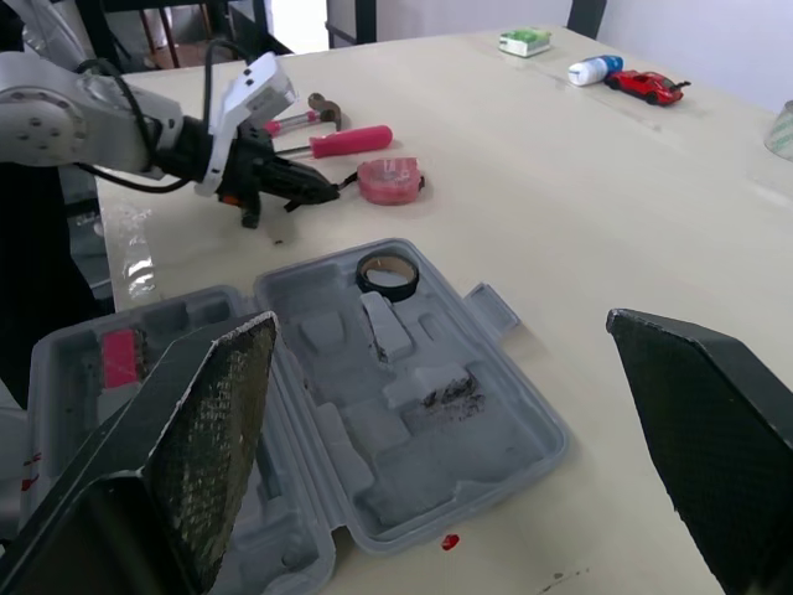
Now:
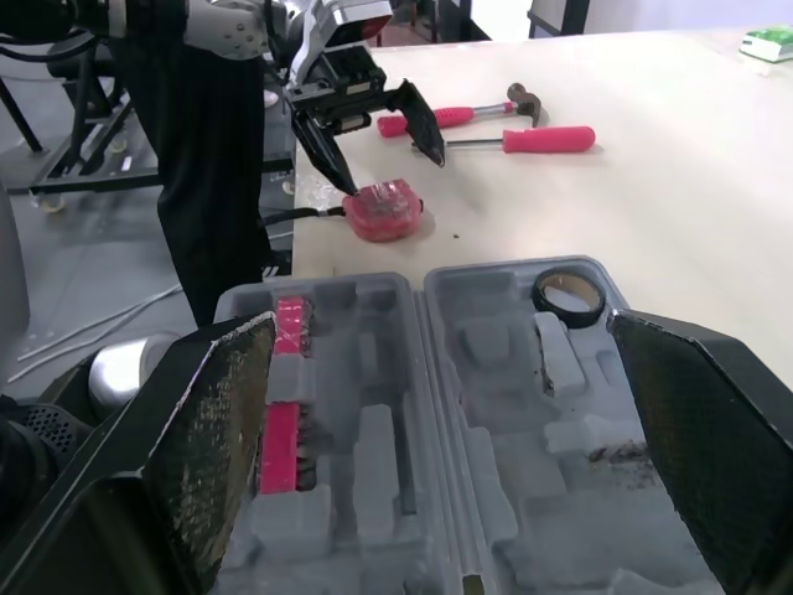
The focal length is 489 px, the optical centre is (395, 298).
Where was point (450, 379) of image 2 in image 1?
[293, 369]
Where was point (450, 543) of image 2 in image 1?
[317, 509]
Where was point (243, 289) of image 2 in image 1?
[61, 334]
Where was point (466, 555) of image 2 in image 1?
[331, 513]
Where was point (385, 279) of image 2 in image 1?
[215, 293]
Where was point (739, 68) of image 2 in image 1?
[499, 64]
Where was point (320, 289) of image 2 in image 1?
[148, 316]
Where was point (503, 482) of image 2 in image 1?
[355, 444]
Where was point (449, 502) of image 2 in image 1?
[310, 475]
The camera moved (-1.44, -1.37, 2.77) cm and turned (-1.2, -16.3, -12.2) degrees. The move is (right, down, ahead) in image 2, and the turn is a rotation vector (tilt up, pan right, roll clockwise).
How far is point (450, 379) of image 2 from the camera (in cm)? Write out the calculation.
In image 1: (293, 369)
Lens distortion: small
With the camera's turn undone = (293, 369) rotated by (1.2, 16.3, 12.2) degrees = (421, 349)
Disparity in y = 349 − 379 = -30 px
Pixels from centre = 349 − 298 = 51 px
Depth = (focal length × move down − pixels from centre × move ahead) ÷ disparity = (489 × (-1.37) − 51 × 2.77) ÷ (-30) = (-669.93 − 141.27) ÷ (-30) = -811.2 ÷ (-30) = 27.0 cm
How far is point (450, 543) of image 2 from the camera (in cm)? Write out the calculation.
In image 1: (317, 509)
Lens distortion: small
With the camera's turn undone = (317, 509) rotated by (1.2, 16.3, 12.2) degrees = (415, 488)
Disparity in y = 488 − 543 = -55 px
Pixels from centre = 488 − 298 = 190 px
Depth = (focal length × move down − pixels from centre × move ahead) ÷ disparity = (489 × (-1.37) − 190 × 2.77) ÷ (-55) = (-669.93 − 526.3) ÷ (-55) = -1196.23 ÷ (-55) = 21.7 cm
